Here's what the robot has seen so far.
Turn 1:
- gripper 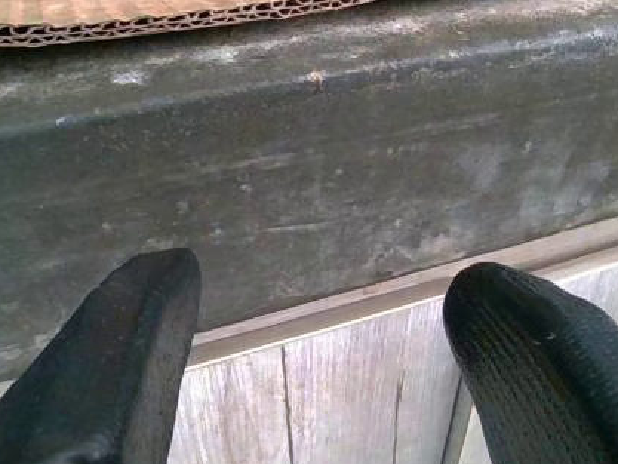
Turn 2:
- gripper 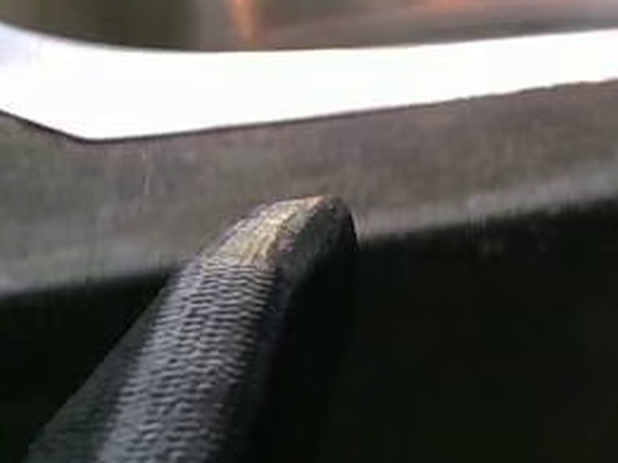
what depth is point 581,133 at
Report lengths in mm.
approximately 146 millimeters
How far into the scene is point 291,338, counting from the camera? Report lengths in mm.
approximately 77 millimeters
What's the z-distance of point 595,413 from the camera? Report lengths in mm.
approximately 154 millimeters
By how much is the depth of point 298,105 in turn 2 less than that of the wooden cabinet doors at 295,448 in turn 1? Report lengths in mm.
73 millimeters
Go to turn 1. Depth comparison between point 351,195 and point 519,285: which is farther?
point 351,195
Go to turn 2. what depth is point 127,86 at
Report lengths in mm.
approximately 174 millimeters
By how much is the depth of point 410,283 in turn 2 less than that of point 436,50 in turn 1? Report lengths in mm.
26 millimeters
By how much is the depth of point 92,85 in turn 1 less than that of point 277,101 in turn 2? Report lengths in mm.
24 millimeters
